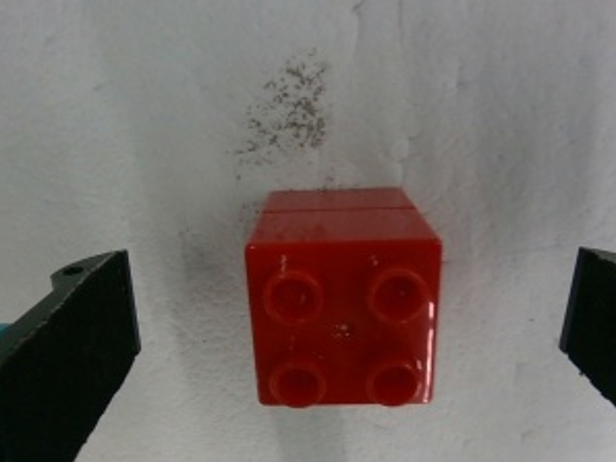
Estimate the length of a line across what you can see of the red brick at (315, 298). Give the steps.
Physical size ≈ 3.0 cm
Edge pixels: (249, 298), (438, 298)
Size in the image = 438 − 249 = 189 px
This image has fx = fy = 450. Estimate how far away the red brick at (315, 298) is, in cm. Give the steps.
Depth = focal length × physical size ÷ size in the image = 450 × 3.0 ÷ 189 = 7.1 cm
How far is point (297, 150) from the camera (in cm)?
10.5
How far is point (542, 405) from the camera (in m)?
0.129
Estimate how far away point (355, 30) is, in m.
0.096
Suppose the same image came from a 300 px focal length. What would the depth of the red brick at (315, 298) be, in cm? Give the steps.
Depth = focal length × physical size ÷ size in the image = 300 × 3.0 ÷ 189 = 4.8 cm
